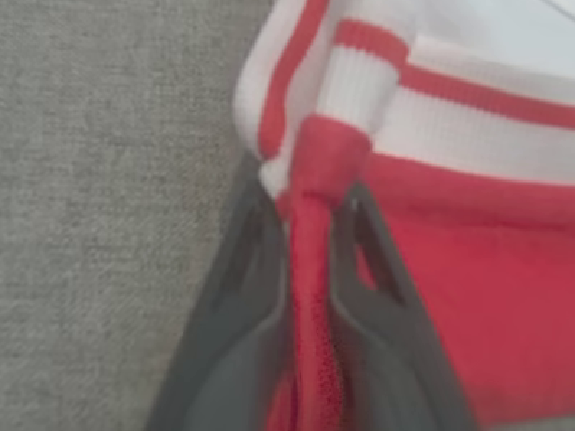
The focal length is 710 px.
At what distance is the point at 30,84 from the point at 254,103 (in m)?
0.042

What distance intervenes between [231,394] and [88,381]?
4.5 centimetres

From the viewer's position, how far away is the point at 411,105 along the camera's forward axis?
12.5 centimetres

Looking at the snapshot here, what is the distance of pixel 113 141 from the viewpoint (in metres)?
0.127

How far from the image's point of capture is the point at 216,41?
0.463 feet

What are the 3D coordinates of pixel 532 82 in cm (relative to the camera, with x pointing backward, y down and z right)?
(-13.0, -2.5, 4.6)

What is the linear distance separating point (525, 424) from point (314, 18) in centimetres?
8.2

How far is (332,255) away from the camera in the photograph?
0.089 metres

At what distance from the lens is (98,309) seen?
114 millimetres

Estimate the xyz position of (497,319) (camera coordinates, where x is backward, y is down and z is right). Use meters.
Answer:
(-0.119, 0.017, 0.035)

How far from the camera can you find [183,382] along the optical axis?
0.072 metres

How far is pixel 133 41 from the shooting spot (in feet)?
0.451

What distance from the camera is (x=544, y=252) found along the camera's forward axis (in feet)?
0.419

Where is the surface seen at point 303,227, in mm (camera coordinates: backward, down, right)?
(-93, 1, 2)

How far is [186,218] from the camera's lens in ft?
0.404
